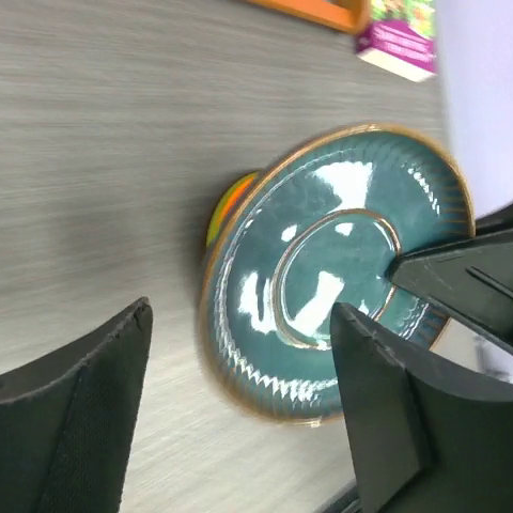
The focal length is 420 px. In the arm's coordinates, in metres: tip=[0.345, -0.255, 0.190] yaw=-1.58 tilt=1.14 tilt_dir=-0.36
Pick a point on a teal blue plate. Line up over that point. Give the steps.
Teal blue plate: pixel (366, 195)
Spot straight below the gripper: (216, 310)
Gap right in the picture ≈ 0.058 m
Gap up in the picture ≈ 0.051 m
Picture right, in the arm's axes = (cos(yaw), sin(yaw)) = (cos(-1.58), sin(-1.58)) = (-0.009, -1.000)
Picture up, in the arm's axes = (-sin(yaw), cos(yaw)) = (1.000, -0.009)
Move = gap right × picture right + gap up × picture up = 0.058 × (-0.009, -1.000) + 0.051 × (1.000, -0.009) = (0.050, -0.058) m
Goal = tip + move = (0.345, -0.255) + (0.050, -0.058) = (0.395, -0.313) m
Length of the move = √(0.050² + (-0.058)²) = 0.077 m
Lined up before the move (within 0.02 m)? 0.077 ≥ 0.02, so no
